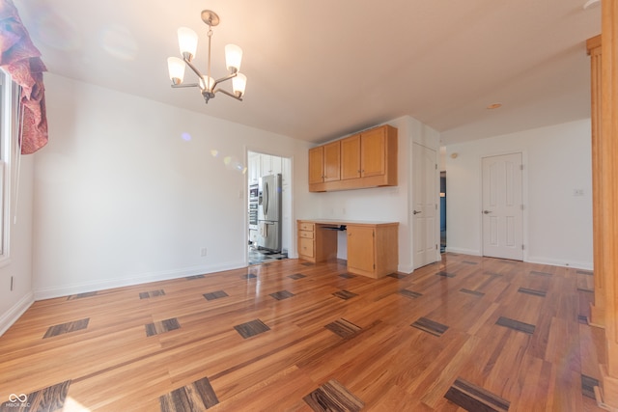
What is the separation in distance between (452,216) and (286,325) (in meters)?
4.92

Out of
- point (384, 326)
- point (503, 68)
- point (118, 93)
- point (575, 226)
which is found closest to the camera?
point (384, 326)

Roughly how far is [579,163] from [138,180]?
686 cm

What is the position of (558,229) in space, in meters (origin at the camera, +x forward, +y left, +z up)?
(4.08, -4.37, -0.41)

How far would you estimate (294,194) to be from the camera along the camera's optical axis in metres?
4.77

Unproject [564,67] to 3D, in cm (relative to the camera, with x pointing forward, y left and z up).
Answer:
(244, -268, 146)

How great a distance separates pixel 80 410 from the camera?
1.16 metres

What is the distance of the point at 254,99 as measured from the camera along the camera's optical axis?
3131mm

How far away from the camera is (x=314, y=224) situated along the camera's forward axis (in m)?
4.39

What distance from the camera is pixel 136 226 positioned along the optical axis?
10.1 feet

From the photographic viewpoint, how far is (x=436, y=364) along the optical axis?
152 cm

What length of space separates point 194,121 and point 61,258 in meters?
2.35

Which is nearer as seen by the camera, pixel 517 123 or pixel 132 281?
pixel 132 281

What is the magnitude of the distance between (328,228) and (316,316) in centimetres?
237

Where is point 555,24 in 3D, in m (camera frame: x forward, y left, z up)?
(1.87, -1.98, 1.46)

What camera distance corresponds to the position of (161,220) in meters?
3.28

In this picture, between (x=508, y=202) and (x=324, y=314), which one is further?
(x=508, y=202)

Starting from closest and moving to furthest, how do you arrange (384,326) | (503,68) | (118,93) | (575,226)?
(384,326)
(503,68)
(118,93)
(575,226)

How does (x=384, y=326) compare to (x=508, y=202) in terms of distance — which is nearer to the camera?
(x=384, y=326)

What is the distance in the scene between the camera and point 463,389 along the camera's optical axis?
131cm

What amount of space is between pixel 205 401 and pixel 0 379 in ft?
4.14

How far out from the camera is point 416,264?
387 cm

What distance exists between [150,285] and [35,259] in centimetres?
112
